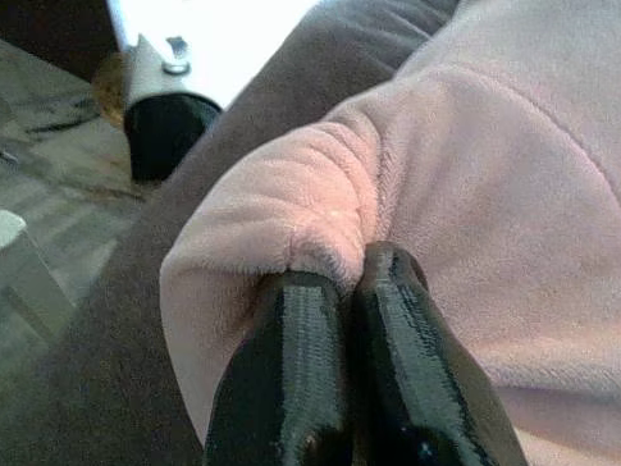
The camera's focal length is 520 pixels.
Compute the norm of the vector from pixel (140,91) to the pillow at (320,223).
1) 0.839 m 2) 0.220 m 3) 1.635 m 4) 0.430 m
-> 1
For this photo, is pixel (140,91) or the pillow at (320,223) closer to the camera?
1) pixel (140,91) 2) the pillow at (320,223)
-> 2
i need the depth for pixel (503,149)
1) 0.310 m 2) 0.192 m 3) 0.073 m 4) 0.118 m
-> 4
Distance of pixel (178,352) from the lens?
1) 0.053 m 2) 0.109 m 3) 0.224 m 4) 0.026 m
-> 2
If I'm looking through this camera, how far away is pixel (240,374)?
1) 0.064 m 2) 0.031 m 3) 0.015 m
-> 1
